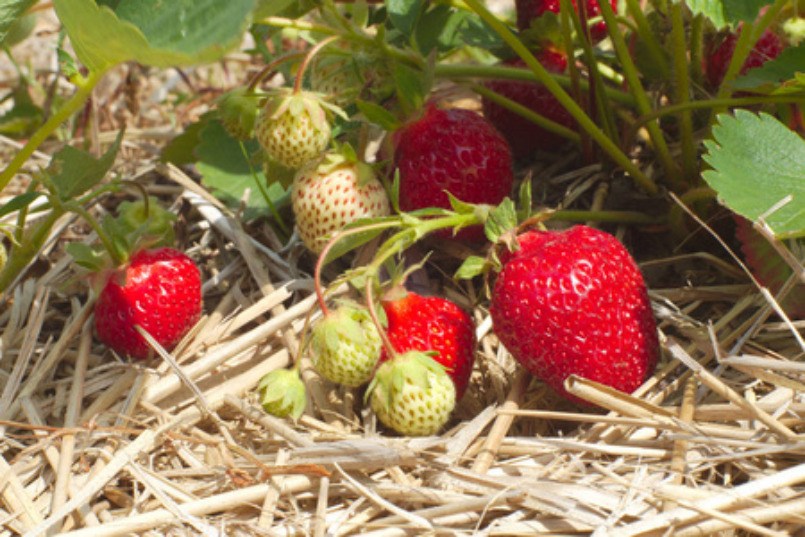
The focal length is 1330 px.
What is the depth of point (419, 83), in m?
0.317
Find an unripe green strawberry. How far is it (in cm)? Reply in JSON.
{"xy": [335, 197], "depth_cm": 30.9}
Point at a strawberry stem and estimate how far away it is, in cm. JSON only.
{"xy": [376, 321], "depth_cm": 27.9}
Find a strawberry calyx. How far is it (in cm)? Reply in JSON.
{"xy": [124, 238], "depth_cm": 32.0}
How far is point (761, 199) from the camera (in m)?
0.274
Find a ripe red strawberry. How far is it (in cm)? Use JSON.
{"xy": [575, 310], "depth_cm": 27.9}
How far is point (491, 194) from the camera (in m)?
0.323
